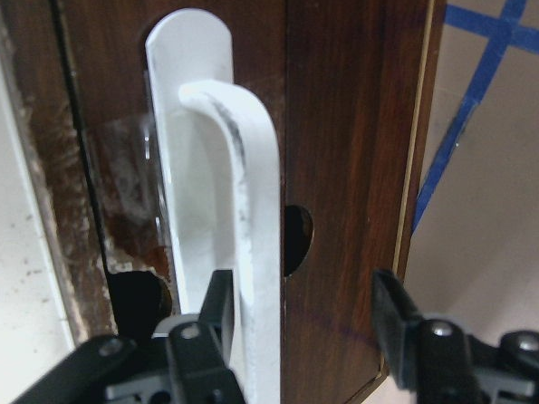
Question: So is the handle at x=208, y=234 left of the fingers, or right of them?
Answer: Left

